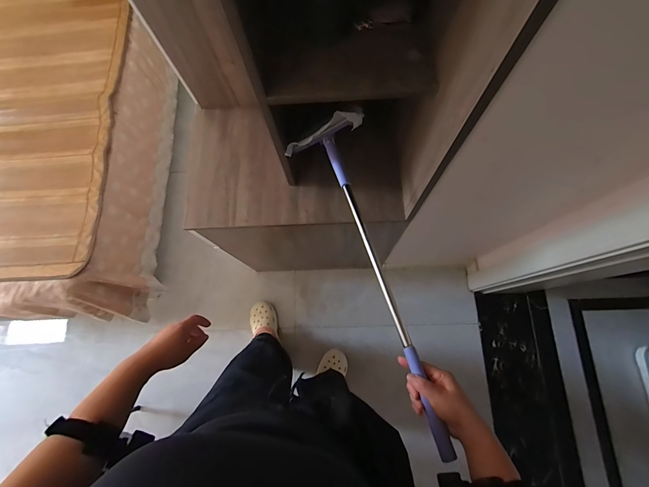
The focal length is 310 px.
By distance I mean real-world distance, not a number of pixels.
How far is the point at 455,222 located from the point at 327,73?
81.2cm

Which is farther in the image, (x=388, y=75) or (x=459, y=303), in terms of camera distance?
(x=459, y=303)

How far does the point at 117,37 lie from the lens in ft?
4.27

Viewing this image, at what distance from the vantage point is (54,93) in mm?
1237

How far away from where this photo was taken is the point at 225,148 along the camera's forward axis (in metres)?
0.88

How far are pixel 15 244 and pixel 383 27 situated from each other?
130.3 centimetres

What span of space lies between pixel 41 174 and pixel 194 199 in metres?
0.72

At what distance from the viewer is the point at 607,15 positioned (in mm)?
583

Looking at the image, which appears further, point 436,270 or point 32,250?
point 436,270

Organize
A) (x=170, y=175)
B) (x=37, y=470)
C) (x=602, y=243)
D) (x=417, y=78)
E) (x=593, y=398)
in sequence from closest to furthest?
(x=37, y=470), (x=417, y=78), (x=602, y=243), (x=593, y=398), (x=170, y=175)

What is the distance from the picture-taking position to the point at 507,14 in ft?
1.00

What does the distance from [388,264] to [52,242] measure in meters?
1.25

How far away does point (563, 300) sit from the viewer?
1.38 meters

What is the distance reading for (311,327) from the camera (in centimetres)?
142.1

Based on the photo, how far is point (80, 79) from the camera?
1266mm

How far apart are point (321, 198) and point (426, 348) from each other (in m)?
1.07

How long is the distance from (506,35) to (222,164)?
0.72 metres

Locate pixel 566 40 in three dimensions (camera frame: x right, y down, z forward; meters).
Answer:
(0.508, -0.425, 0.650)

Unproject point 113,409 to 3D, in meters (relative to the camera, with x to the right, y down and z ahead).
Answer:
(-0.275, 0.216, 0.404)

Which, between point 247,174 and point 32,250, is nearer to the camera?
point 247,174

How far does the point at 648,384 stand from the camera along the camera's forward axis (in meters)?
1.25

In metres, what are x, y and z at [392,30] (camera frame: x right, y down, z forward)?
(0.119, -0.369, 0.537)

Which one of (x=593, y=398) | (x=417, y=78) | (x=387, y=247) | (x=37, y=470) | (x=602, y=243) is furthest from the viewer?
(x=593, y=398)
